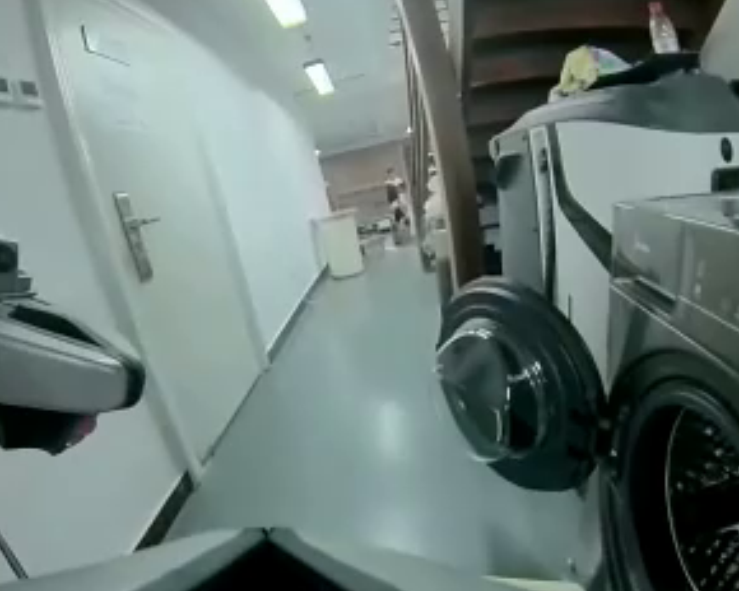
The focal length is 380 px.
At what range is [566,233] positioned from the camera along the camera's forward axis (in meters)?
0.967

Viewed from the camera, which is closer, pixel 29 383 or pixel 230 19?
pixel 29 383

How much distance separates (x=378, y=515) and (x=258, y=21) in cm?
369.1

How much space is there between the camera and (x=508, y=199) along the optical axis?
1.225 meters

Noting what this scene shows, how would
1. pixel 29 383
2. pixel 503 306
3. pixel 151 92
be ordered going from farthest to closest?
1. pixel 151 92
2. pixel 503 306
3. pixel 29 383

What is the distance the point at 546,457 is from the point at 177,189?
67.73 inches

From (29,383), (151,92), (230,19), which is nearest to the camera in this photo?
(29,383)

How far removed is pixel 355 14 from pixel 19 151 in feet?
11.170

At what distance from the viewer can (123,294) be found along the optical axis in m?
1.084

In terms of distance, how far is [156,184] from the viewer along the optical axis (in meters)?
1.436

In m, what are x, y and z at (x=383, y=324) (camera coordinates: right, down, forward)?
(0.105, 0.209, 2.810)

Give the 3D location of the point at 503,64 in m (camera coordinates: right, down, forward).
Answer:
(0.648, -1.057, 1.689)

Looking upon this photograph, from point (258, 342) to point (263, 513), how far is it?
3.992 ft

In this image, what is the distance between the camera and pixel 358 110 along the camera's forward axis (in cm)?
424.6

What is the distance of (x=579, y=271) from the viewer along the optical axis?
94.7cm

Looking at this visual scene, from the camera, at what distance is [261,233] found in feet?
8.830

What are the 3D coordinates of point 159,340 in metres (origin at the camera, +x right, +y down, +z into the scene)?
(-0.774, 0.156, 1.270)

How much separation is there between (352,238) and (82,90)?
3.290 metres

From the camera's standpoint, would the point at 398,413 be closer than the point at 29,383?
No

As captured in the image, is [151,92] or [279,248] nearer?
[151,92]

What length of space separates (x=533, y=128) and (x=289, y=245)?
2636mm

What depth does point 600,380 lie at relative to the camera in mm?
649

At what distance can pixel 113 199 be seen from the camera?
1133 millimetres
